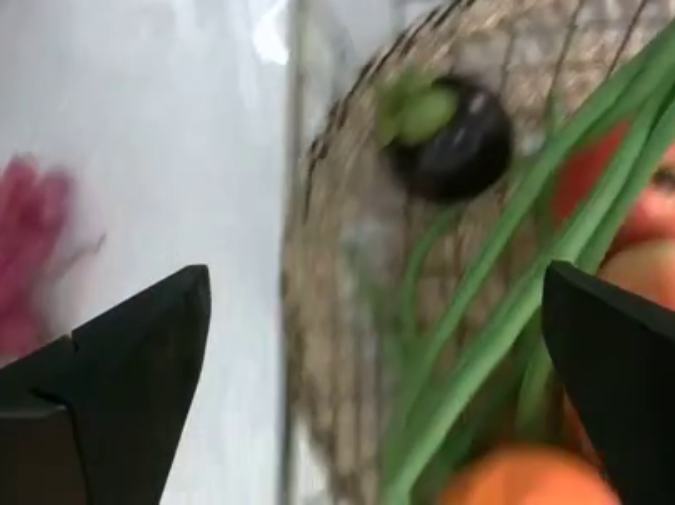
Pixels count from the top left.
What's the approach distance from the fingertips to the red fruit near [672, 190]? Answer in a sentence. Counting only the direction the gripper points, the red fruit near [672, 190] is ahead of the jaw tips by 9.9 cm.
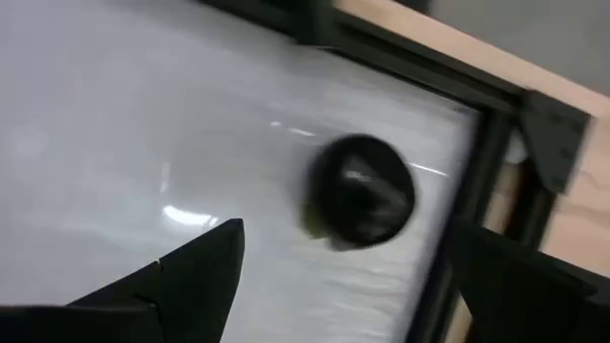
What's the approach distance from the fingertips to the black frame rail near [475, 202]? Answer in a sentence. Counting only the direction the gripper points, the black frame rail near [475, 202] is ahead of the jaw tips by 11.1 cm.
